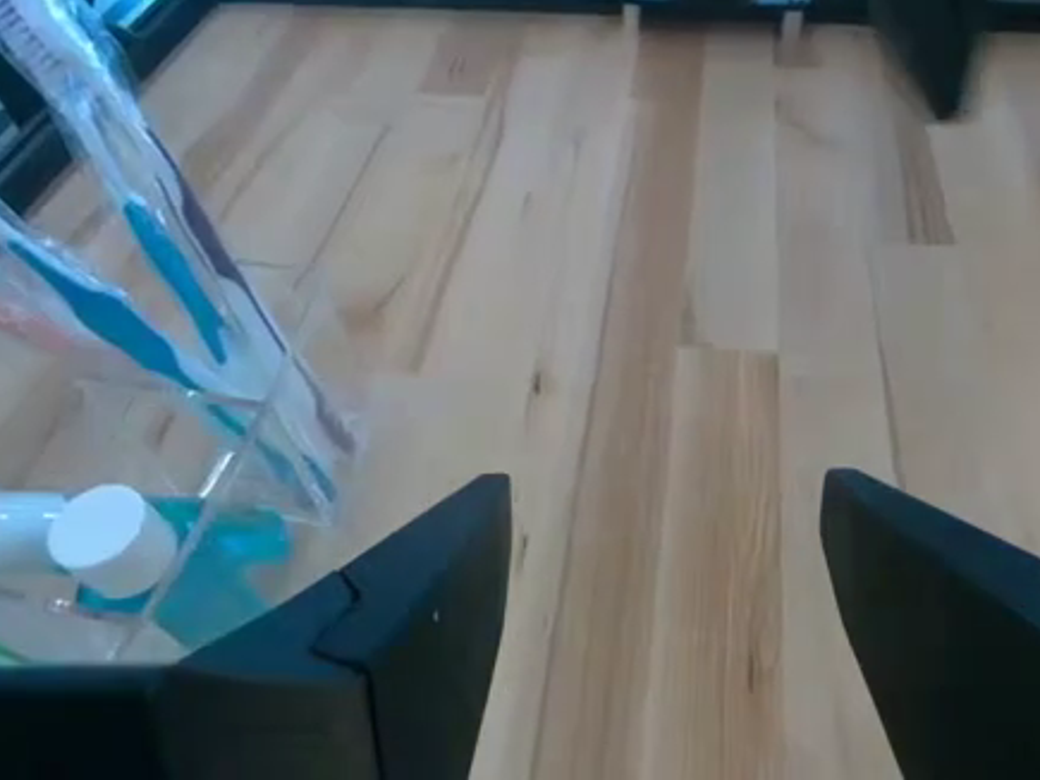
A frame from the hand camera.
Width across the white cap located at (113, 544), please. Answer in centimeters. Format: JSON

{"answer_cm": 3}

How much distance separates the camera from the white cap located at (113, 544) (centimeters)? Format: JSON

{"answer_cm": 19}

